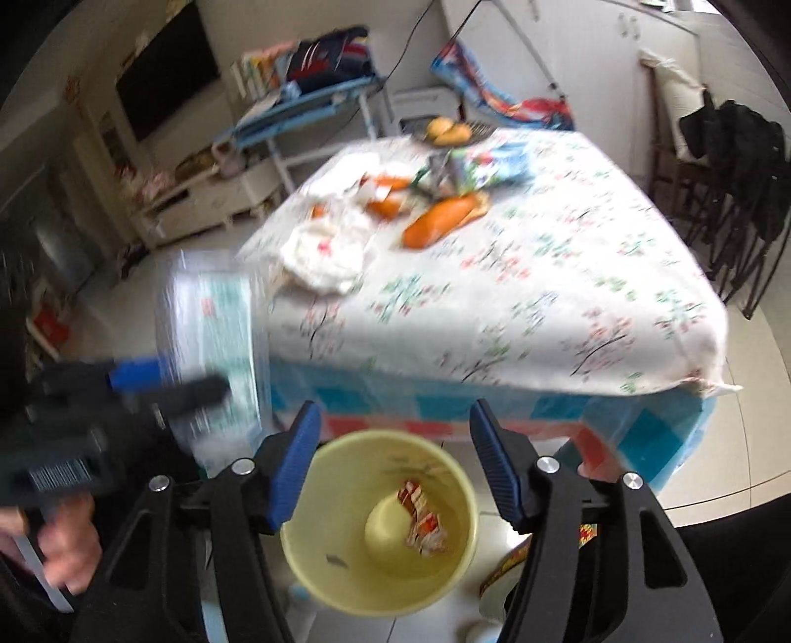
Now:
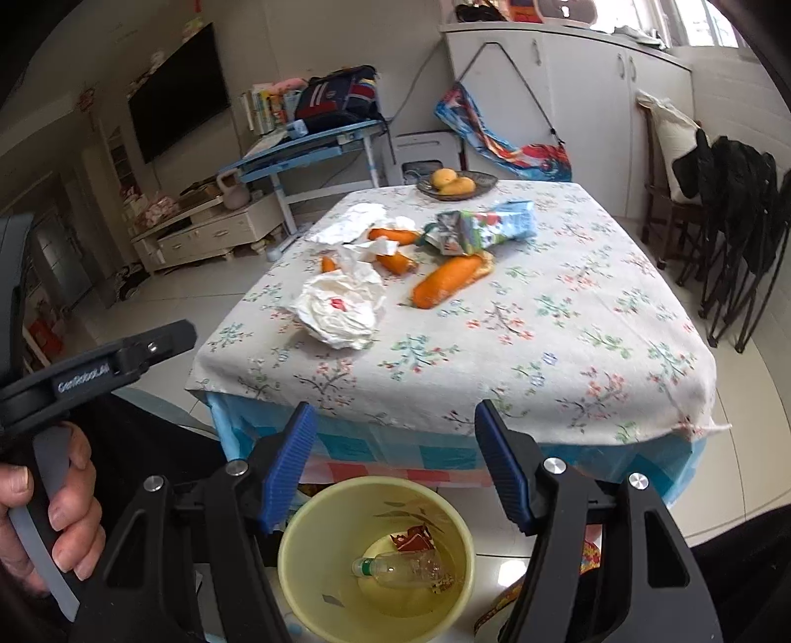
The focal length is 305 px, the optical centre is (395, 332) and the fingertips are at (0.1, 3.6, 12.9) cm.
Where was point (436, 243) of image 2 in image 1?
[428, 186]
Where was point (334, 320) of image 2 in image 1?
[320, 264]
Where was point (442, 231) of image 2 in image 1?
[434, 173]
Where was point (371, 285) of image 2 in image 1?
[360, 229]
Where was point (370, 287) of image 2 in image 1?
[359, 231]
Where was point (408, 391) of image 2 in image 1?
[396, 334]
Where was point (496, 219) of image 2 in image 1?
[490, 160]
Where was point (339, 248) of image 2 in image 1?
[331, 199]
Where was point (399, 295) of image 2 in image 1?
[390, 237]
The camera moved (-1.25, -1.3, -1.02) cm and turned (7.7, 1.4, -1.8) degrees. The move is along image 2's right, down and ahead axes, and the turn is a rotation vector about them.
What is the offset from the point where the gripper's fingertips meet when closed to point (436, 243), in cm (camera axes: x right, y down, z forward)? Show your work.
Same point in image 1: (428, 186)
Lens distortion: too large to triangulate
Depth by eye ≈ 32.3 cm
Right of the camera ≈ 4.4 cm
Down from the camera ≈ -9.8 cm
Offset = (right, down, depth) - fingertips = (4.4, -9.8, 32.3) - (0.1, 3.6, 12.9) = (4.3, -13.4, 19.4) cm
Between the fingers? no
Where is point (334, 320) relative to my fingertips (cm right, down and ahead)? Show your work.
Same point in image 1: (320, 264)
Lens distortion: too large to triangulate
Depth by eye ≈ 21.9 cm
Right of the camera = (x - centre x) × depth / focal length = (334 - 395) × 21.9 / 305 = -4.4 cm
Down from the camera = (y - centre y) × depth / focal length = (320 - 332) × 21.9 / 305 = -0.9 cm
Offset = (right, down, depth) - fingertips = (-4.4, -0.9, 21.9) - (0.1, 3.6, 12.9) = (-4.5, -4.5, 9.0) cm
Between the fingers? no
